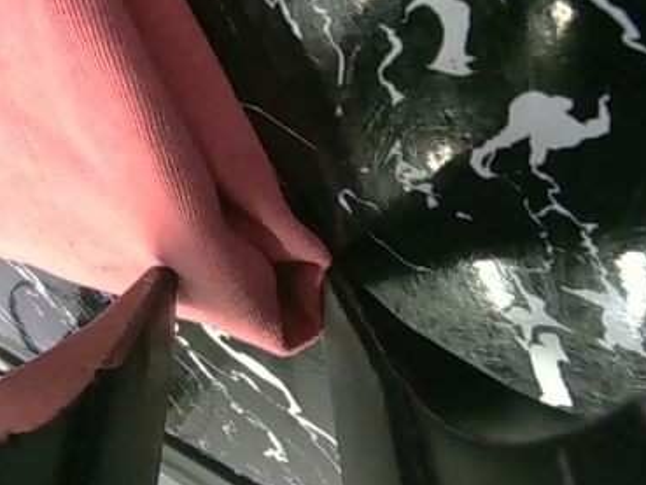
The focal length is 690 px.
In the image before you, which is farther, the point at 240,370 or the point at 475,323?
the point at 240,370

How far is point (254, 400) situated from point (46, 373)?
0.191 meters

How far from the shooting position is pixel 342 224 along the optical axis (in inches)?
5.25

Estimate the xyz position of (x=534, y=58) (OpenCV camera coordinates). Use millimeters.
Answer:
(25, -21, 81)

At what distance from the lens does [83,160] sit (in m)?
0.131

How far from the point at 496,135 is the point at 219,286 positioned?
0.065 m

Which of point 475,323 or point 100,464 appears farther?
point 475,323

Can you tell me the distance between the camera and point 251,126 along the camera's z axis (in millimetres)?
119

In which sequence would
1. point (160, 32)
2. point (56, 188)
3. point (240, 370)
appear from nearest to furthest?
point (160, 32) < point (56, 188) < point (240, 370)

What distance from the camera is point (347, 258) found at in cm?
14.3

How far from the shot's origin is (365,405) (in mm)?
96

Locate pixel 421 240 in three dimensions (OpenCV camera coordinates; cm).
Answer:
(1.7, 0.0, 12.3)

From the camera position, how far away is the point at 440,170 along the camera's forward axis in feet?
0.346

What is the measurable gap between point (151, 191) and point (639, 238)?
0.078 m

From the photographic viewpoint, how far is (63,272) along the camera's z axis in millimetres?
182

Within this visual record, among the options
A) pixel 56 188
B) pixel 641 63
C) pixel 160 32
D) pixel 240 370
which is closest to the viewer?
pixel 641 63

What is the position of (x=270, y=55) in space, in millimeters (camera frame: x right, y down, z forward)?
(-8, -29, 105)

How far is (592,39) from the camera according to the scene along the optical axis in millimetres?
75

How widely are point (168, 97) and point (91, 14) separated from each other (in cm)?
1.8

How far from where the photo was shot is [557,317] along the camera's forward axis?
0.389ft

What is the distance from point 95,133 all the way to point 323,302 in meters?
0.059

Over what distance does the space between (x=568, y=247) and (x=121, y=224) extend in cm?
8.7
